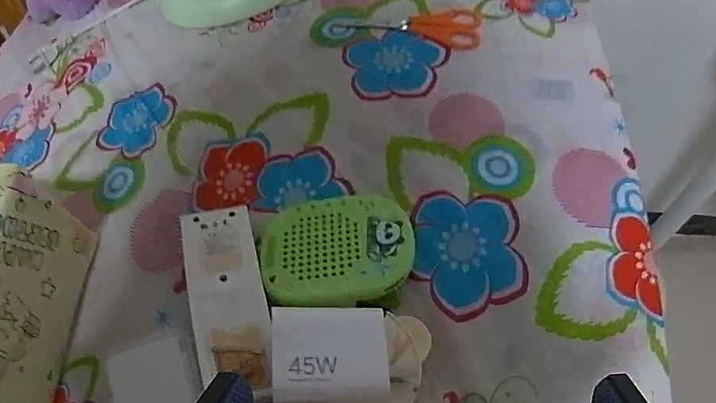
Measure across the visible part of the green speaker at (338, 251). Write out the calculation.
Physical size ≈ 9.3 cm
Endpoints: (260, 258), (415, 245)
Size in pixels = √((415 - 260)² + (258 - 245)²) = 156 px
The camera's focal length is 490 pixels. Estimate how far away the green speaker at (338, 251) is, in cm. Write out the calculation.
Depth = focal length × physical size / size in pixels = 490 × 9.3 / 156 = 29.2 cm
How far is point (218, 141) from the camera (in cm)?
33.4
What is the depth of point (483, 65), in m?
0.37
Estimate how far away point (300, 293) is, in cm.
26.5
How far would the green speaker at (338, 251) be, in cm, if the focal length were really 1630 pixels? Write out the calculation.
Depth = focal length × physical size / size in pixels = 1630 × 9.3 / 156 = 97.2 cm
